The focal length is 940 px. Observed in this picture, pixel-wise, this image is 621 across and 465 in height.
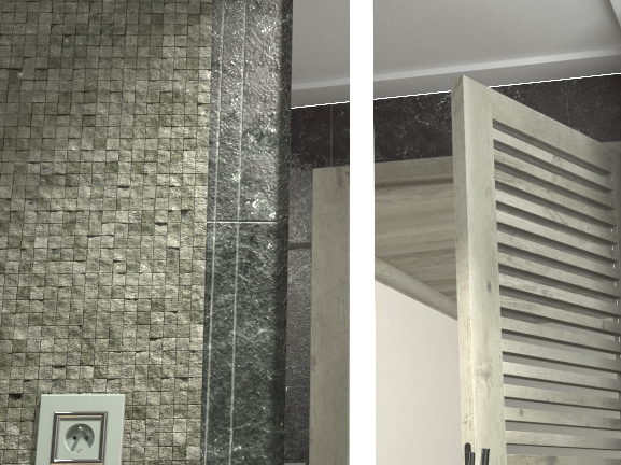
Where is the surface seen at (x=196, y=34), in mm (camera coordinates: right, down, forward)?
(-189, -332, 1607)

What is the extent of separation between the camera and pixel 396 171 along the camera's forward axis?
1487 millimetres

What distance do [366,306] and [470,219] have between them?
22 centimetres

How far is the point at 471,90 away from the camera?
1.52 metres

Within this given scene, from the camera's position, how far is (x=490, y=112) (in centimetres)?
151

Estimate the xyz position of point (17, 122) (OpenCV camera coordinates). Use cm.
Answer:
(-47, -18, 157)

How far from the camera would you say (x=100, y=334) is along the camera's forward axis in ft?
4.83

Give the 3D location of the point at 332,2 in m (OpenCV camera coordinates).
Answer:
(0.04, -0.38, 1.57)

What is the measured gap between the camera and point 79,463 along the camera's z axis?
4.60 feet

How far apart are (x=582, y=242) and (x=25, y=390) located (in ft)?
2.89

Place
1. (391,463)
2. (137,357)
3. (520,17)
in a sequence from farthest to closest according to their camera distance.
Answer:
1. (520,17)
2. (137,357)
3. (391,463)

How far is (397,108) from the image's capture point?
4.97ft

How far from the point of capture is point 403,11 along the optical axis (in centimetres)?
156

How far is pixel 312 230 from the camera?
4.80 feet

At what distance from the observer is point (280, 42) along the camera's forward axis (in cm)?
160

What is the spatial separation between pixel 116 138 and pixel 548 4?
2.46 ft

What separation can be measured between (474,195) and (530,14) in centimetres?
34

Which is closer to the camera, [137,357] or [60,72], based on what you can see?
[137,357]

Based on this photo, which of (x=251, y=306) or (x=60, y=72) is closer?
(x=251, y=306)

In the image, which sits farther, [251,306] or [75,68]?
[75,68]

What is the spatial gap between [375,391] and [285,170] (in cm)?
39

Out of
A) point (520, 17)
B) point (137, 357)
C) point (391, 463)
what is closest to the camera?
point (391, 463)

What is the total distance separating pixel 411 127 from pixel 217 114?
0.32 meters
